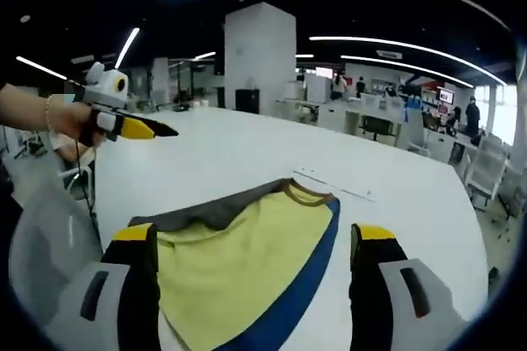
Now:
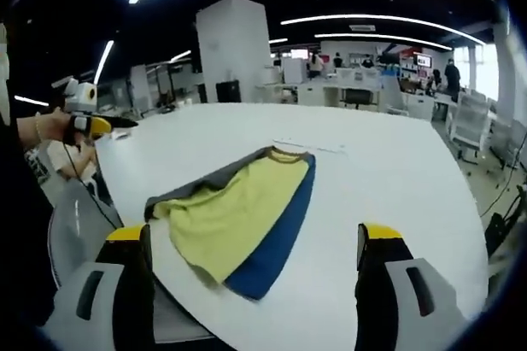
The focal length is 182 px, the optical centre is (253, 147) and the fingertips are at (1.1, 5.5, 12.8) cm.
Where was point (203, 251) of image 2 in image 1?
[185, 313]
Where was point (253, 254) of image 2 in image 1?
[248, 330]
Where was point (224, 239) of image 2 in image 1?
[214, 303]
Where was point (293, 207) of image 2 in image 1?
[309, 273]
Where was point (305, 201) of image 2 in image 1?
[323, 263]
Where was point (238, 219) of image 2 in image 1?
[237, 278]
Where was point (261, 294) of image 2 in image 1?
out of view
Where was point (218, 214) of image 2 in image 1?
[211, 265]
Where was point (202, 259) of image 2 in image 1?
[181, 323]
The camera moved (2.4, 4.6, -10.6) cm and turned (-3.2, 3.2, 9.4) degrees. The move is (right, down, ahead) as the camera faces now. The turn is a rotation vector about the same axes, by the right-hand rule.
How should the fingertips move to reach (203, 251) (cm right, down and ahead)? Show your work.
Match in image 1: (185, 313)
Lens distortion: too large to triangulate
Estimated depth ≈ 27.1 cm
Right of the camera ≈ -8.7 cm
Down from the camera ≈ 18.2 cm
Offset = (right, down, depth) − fingertips = (-8.7, 18.2, 27.1) − (1.1, 5.5, 12.8) = (-9.8, 12.7, 14.3) cm
Between the fingers? no
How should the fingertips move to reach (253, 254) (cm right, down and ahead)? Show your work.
Match in image 1: (248, 330)
Lens distortion: too large to triangulate
Estimated depth ≈ 25.8 cm
Right of the camera ≈ -0.1 cm
Down from the camera ≈ 17.3 cm
Offset = (right, down, depth) − fingertips = (-0.1, 17.3, 25.8) − (1.1, 5.5, 12.8) = (-1.2, 11.8, 13.0) cm
Between the fingers? no
